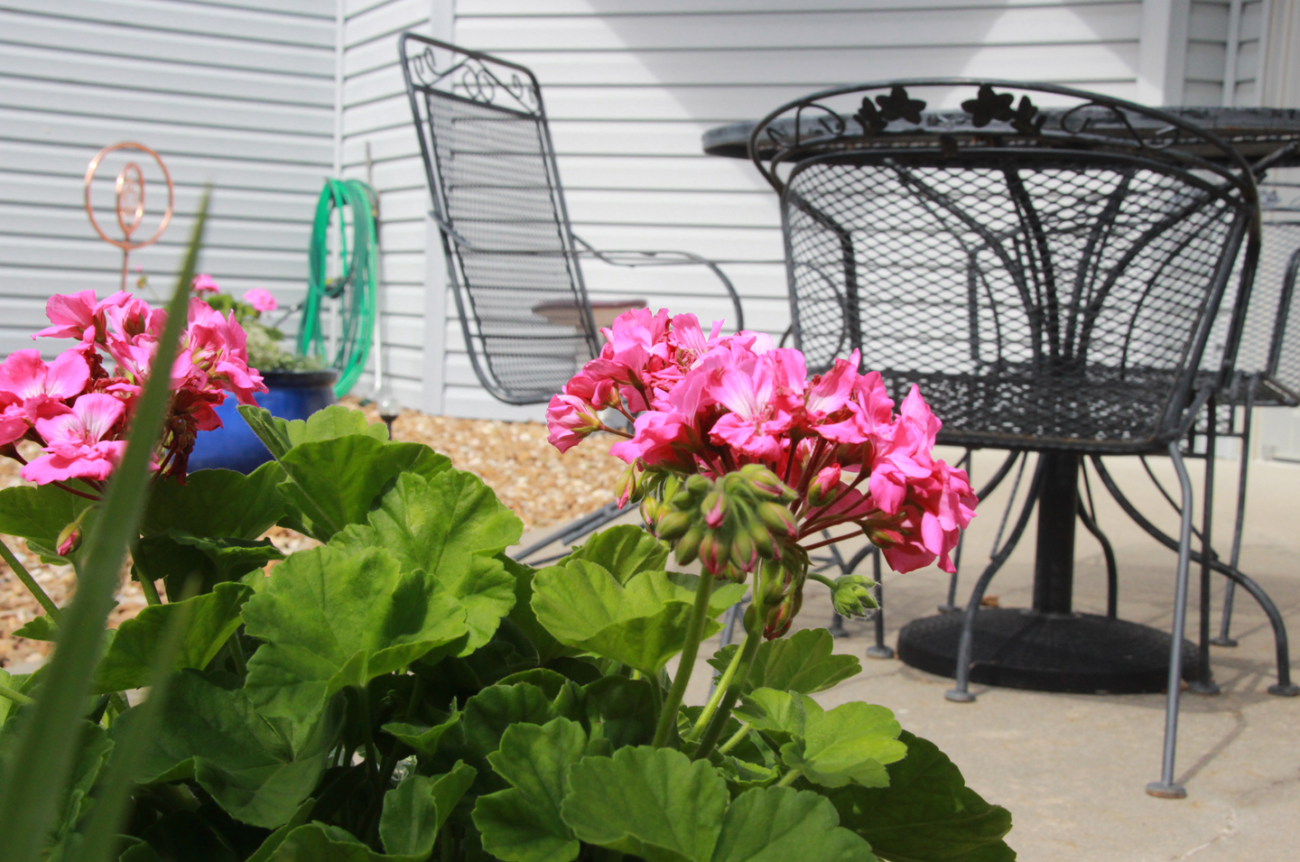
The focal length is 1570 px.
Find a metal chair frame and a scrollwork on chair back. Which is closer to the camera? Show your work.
Metal chair frame: at (558, 232), depth ≈ 257.7 cm
Scrollwork on chair back: at (983, 125), depth ≈ 176.4 cm
Comparison: 176.4 < 257.7
Closer: scrollwork on chair back
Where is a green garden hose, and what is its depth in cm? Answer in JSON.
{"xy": [345, 283], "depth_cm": 413.3}
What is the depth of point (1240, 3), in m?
3.427
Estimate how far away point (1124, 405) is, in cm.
185.5
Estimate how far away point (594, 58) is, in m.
3.886
